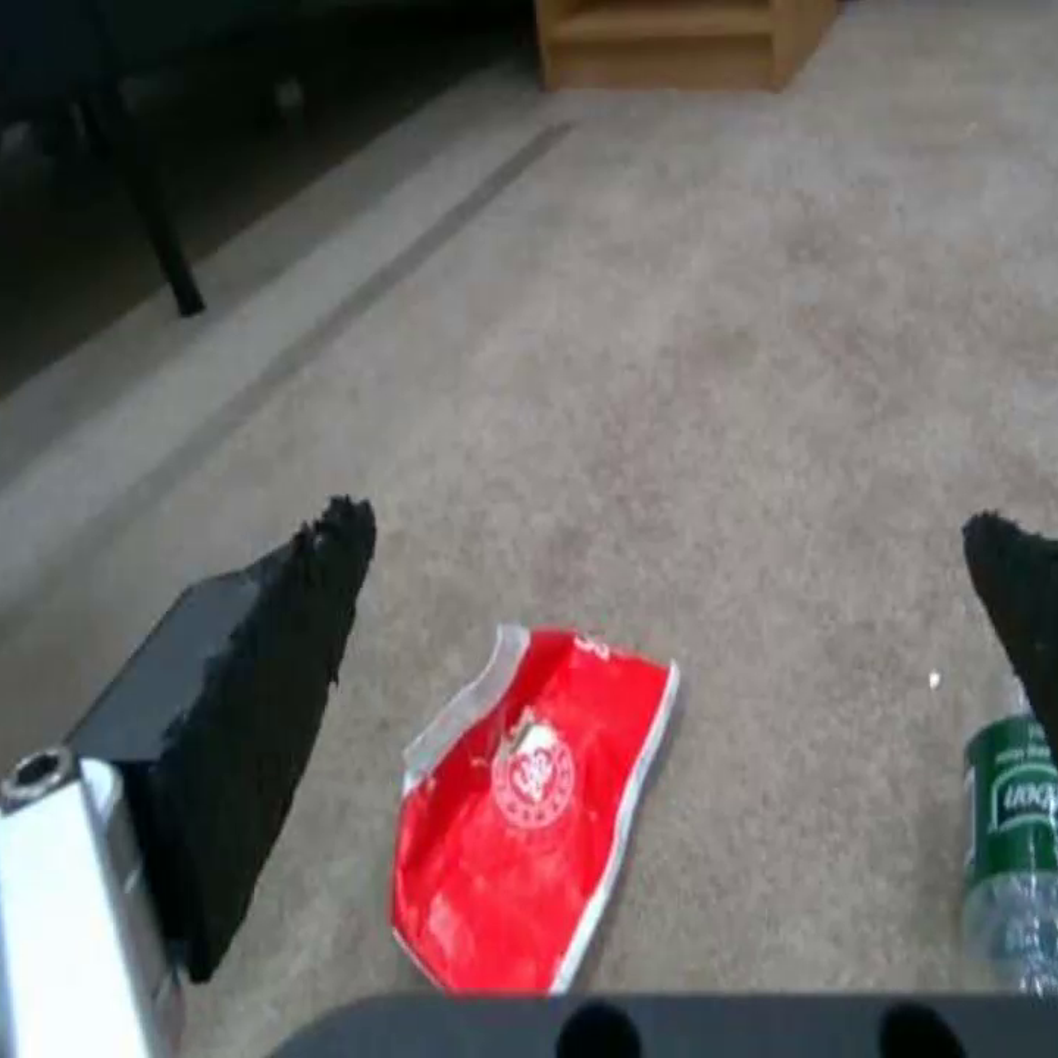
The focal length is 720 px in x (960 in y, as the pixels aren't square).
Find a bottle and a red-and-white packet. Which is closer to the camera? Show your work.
Bottle: at (1055, 927), depth ~ 24.4 cm
Red-and-white packet: at (526, 773), depth ~ 33.2 cm
Depths: 24.4 < 33.2
Closer: bottle
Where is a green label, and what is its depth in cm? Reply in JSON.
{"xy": [1030, 828], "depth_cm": 26.0}
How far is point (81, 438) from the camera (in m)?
0.665
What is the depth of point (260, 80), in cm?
134.3
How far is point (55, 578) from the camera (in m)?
0.535
